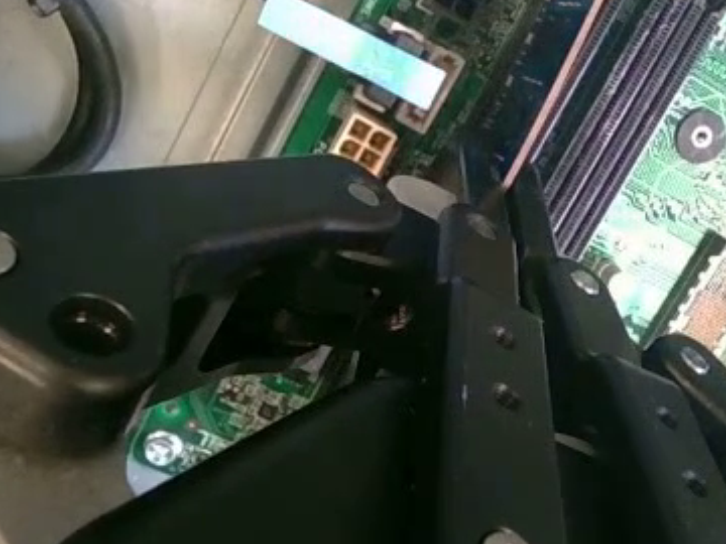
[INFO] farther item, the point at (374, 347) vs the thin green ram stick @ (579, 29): thin green ram stick @ (579, 29)
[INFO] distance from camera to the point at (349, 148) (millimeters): 159
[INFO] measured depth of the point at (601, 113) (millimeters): 161
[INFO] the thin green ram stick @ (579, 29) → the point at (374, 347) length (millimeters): 72
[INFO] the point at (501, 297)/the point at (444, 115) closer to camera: point at (501, 297)
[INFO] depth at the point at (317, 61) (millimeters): 169
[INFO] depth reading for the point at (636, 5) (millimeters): 156
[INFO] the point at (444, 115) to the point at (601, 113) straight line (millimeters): 33
